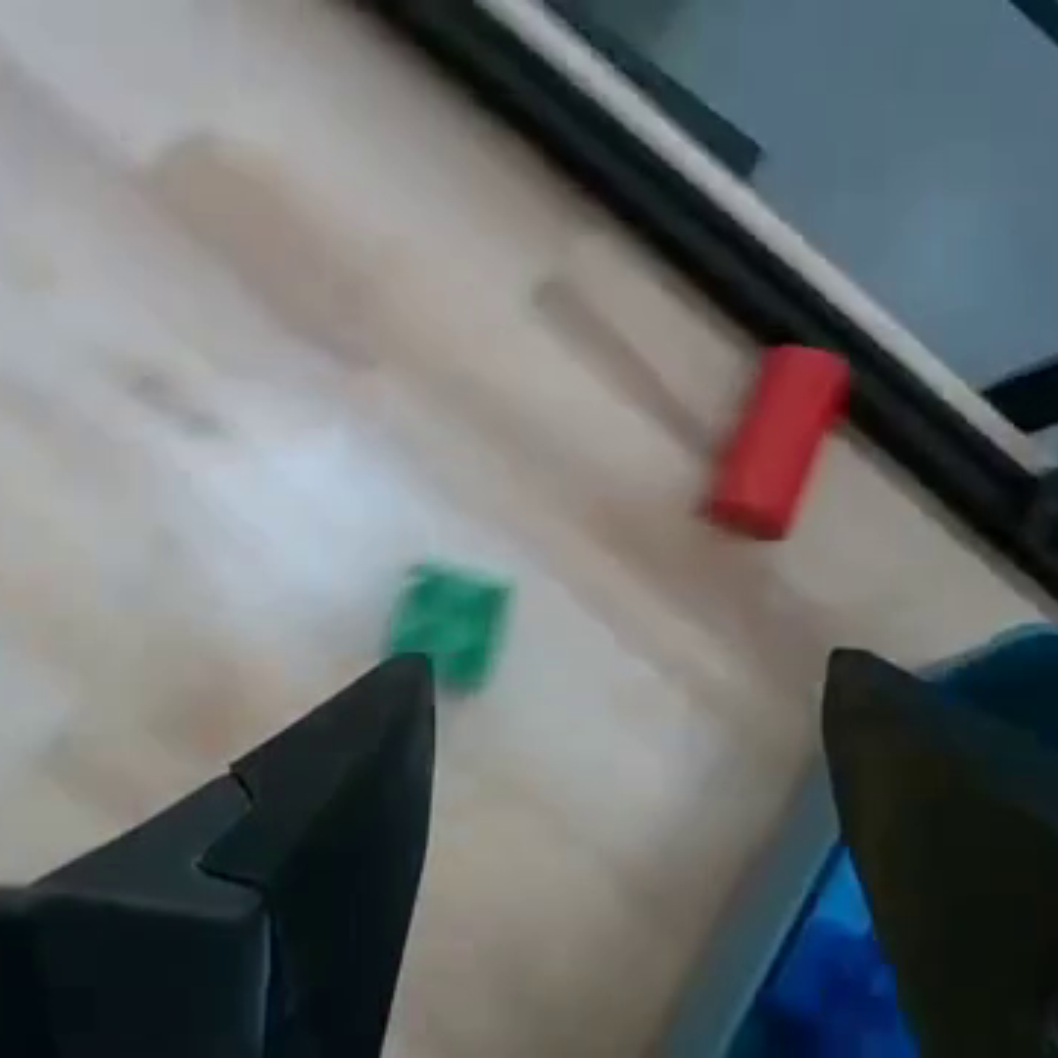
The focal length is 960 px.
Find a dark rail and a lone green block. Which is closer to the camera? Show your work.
Dark rail: at (874, 383), depth ≈ 33.1 cm
Lone green block: at (454, 621), depth ≈ 27.8 cm
Comparison: 27.8 < 33.1
Closer to the camera: lone green block
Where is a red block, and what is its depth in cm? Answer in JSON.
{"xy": [777, 442], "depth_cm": 31.0}
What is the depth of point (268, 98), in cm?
30.9
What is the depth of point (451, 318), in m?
0.313
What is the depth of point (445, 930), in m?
0.284
